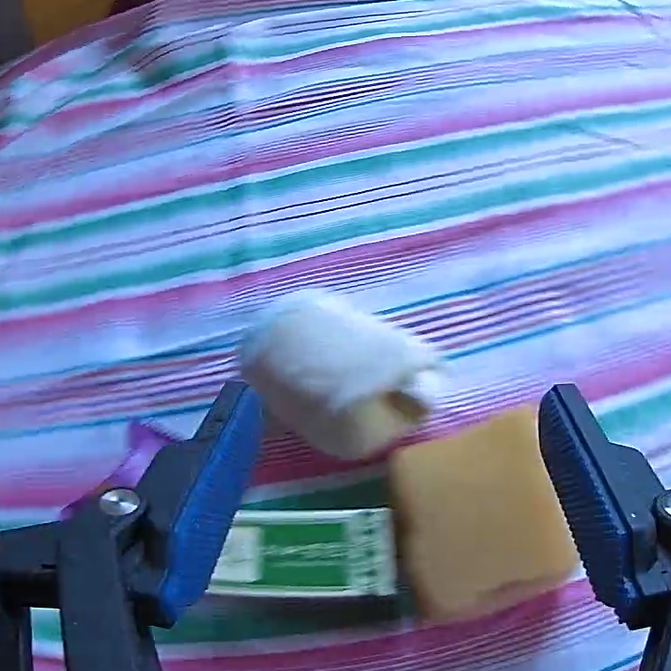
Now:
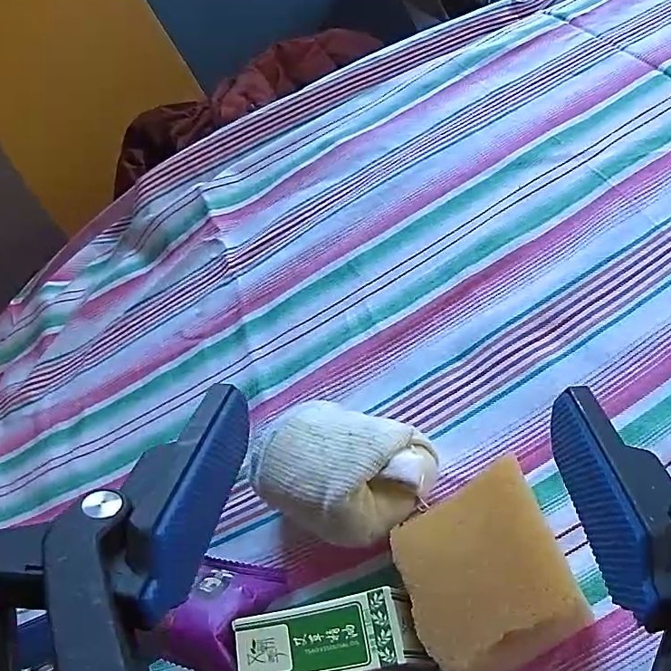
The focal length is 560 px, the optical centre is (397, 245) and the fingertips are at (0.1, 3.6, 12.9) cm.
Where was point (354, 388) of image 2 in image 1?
[359, 286]
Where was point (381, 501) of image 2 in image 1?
[388, 416]
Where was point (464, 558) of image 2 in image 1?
[478, 497]
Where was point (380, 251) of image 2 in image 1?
[409, 157]
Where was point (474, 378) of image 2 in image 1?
[487, 315]
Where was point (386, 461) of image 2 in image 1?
[406, 377]
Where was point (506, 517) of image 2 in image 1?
[521, 465]
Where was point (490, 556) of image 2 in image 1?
[503, 501]
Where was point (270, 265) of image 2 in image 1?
[286, 132]
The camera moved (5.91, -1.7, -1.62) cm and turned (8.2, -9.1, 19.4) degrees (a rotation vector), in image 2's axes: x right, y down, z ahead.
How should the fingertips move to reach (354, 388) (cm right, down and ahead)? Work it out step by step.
In image 1: (359, 286)
Lens distortion: small
Without the rotation = (359, 286) rotated by (-8.2, 9.1, -19.4) degrees = (477, 362)
Disparity in x = 477 - 354 = 123 px
Pixels from centre = 477 - 397 = 80 px
Depth = (focal length * move right - pixels from centre * move ahead) / disparity = (560 * 5.91 - 80 * (-1.62)) / 123 = (3309.6 - (-129.6)) / 123 = 3439.2 / 123 = 28.0 cm
Right of the camera ~ -2.2 cm
Down from the camera ~ 7.3 cm
From the fingertips = (right, down, depth) - fingertips = (-2.2, 7.3, 28.0) - (0.1, 3.6, 12.9) = (-2.3, 3.7, 15.1) cm
If I closed now, would that point be between the fingertips? no
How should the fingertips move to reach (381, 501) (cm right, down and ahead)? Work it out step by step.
In image 1: (388, 416)
Lens distortion: noticeable, but triangulation still works here
Without the rotation = (388, 416) rotated by (-8.2, 9.1, -19.4) degrees = (554, 488)
Disparity in x = 554 - 381 = 173 px
Pixels from centre = 554 - 397 = 157 px
Depth = (focal length * move right - pixels from centre * move ahead) / disparity = (560 * 5.91 - 157 * (-1.62)) / 173 = (3309.6 - (-254.34)) / 173 = 3563.94 / 173 = 20.6 cm
Right of the camera ~ -0.6 cm
Down from the camera ~ 10.2 cm
From the fingertips = (right, down, depth) - fingertips = (-0.6, 10.2, 20.6) - (0.1, 3.6, 12.9) = (-0.7, 6.6, 7.7) cm
If I closed now, would that point be between the fingertips? no
